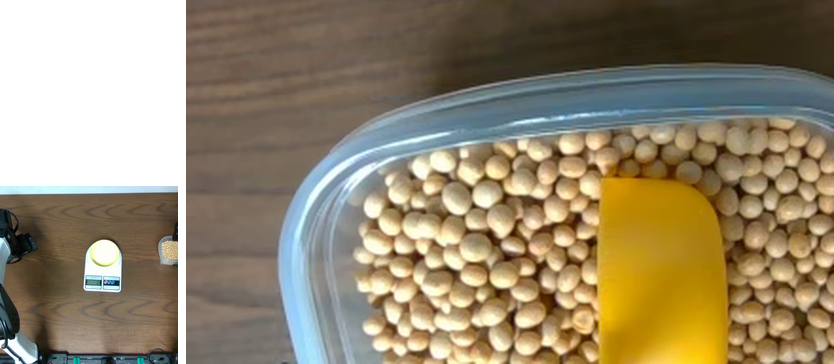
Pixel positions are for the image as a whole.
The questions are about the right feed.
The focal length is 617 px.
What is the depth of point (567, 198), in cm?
15.9
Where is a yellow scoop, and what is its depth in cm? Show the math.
Location: (664, 298)
Endpoints: (600, 355), (725, 355)
Apparent size = 725 - 600 = 125 px
Real size: about 3.1 cm
Depth = focal length * real size / apparent size = 617 * 3.1 / 125 = 15.3 cm
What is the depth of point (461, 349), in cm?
16.5
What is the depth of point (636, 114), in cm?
14.1
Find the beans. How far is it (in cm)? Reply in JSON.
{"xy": [478, 308], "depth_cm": 16.3}
